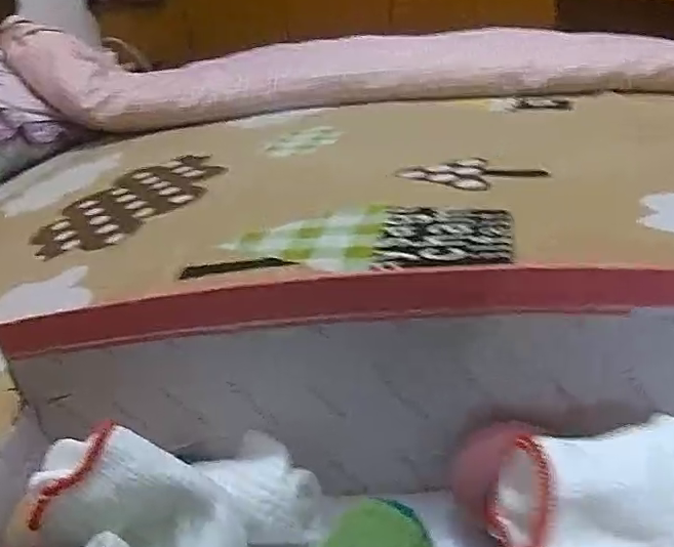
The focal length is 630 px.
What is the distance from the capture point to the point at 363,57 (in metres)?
1.025

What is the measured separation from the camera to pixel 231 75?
1072 mm

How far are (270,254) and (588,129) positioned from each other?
389 millimetres

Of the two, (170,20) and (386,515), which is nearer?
(386,515)

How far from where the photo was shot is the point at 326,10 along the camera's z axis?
2078 mm

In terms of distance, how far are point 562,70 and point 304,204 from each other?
0.499 metres

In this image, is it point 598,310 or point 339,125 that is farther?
point 339,125

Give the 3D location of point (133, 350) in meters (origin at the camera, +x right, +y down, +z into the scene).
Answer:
(-0.072, 0.024, 0.214)

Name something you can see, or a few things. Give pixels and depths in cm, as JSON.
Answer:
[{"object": "rolled pink quilt", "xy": [467, 62], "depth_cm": 88.1}, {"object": "open shallow box", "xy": [364, 390], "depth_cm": 20.4}]

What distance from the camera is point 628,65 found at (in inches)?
31.50

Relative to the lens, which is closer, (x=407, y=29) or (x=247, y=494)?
(x=247, y=494)

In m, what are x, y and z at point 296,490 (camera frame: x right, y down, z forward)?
(-0.014, 0.070, 0.199)

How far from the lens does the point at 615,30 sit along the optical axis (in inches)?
73.61

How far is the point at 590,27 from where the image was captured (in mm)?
1889

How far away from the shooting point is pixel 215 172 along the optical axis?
691 millimetres

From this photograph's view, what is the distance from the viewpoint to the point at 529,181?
1.643 ft

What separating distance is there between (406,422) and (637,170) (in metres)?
0.406
